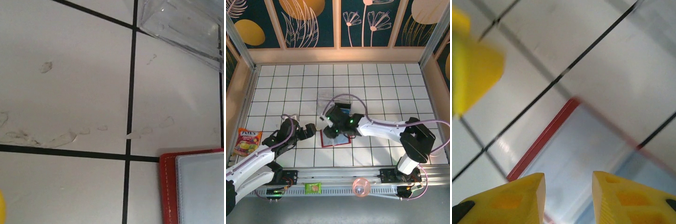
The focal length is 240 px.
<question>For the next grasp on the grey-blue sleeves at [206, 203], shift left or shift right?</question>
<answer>right</answer>
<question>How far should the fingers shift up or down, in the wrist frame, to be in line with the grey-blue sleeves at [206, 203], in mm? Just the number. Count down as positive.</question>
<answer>70</answer>
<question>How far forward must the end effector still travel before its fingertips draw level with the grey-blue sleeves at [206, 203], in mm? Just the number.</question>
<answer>64</answer>
